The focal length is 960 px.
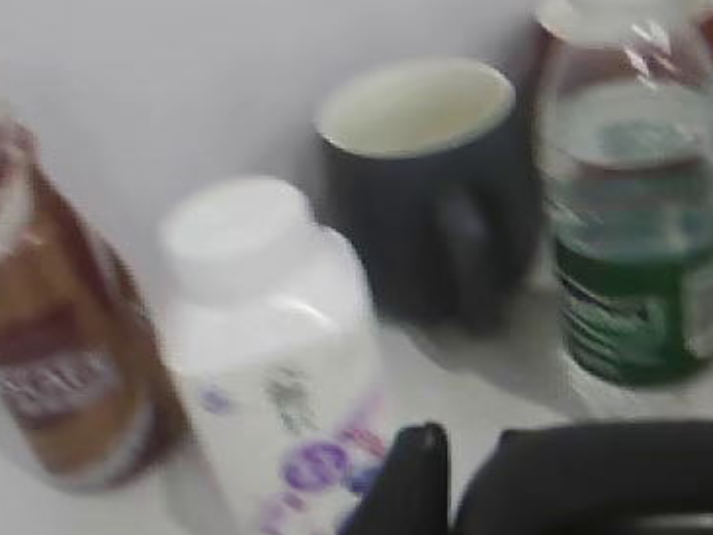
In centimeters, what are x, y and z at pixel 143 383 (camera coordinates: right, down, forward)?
(-7.4, 4.1, 35.0)

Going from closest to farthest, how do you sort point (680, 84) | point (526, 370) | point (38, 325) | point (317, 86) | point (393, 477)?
point (393, 477)
point (680, 84)
point (38, 325)
point (526, 370)
point (317, 86)

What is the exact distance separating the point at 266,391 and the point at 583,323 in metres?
0.106

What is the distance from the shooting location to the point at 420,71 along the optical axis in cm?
40.3

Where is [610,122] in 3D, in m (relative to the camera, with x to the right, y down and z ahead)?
(0.071, -0.041, 0.262)

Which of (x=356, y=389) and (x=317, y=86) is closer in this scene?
(x=356, y=389)

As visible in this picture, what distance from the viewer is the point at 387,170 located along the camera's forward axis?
0.351 meters

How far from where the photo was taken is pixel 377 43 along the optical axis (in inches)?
17.28

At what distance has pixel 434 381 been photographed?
37.0 centimetres

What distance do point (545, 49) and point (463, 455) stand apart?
181 mm

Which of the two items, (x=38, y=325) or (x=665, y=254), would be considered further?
(x=38, y=325)

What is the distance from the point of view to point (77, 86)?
38.7cm

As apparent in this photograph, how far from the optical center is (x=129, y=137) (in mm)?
406

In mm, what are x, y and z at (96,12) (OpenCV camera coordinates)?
(-98, -98, 377)

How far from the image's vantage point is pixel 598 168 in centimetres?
26.6

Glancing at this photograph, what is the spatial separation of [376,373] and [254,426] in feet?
0.120

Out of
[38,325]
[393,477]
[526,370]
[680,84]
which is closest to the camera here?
[393,477]

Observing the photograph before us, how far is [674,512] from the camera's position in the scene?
0.077 m

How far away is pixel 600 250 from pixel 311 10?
0.196m

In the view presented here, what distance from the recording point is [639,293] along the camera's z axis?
28.4 centimetres

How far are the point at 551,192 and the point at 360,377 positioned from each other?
79 millimetres

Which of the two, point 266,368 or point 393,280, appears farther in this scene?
point 393,280

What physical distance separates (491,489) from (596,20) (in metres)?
0.195
